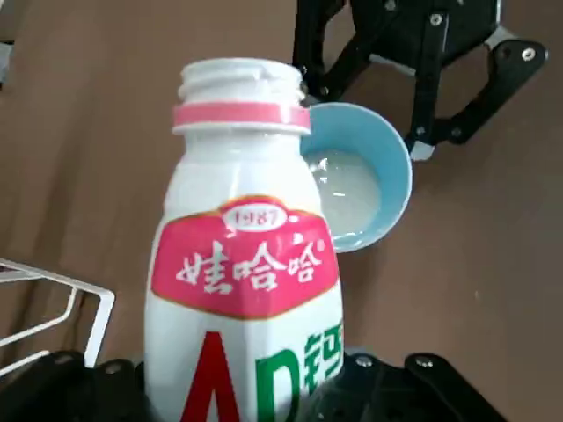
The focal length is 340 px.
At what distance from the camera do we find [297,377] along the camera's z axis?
0.292 ft

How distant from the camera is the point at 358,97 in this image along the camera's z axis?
25.8cm

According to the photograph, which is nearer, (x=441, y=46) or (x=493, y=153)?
(x=441, y=46)

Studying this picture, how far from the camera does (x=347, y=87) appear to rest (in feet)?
0.698

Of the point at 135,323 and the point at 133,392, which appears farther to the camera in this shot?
the point at 135,323

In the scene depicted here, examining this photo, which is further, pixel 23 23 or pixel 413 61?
pixel 23 23

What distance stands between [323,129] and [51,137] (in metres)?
0.238

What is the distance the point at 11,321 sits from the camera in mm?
271

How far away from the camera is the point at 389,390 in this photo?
0.304 ft

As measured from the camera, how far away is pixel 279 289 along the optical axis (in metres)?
0.084

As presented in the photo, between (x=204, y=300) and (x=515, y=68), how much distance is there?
0.198 meters

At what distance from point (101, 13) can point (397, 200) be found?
30.2 centimetres

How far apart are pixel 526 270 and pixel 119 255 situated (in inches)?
11.66

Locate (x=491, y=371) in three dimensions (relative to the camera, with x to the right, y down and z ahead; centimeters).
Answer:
(13.8, 10.4, 22.5)

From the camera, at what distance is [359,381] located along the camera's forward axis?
0.317 feet

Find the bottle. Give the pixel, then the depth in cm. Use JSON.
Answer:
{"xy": [245, 290], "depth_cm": 8.2}

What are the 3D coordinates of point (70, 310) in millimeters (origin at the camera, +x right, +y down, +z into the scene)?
(-167, 75, 266)

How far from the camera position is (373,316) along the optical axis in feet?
0.781
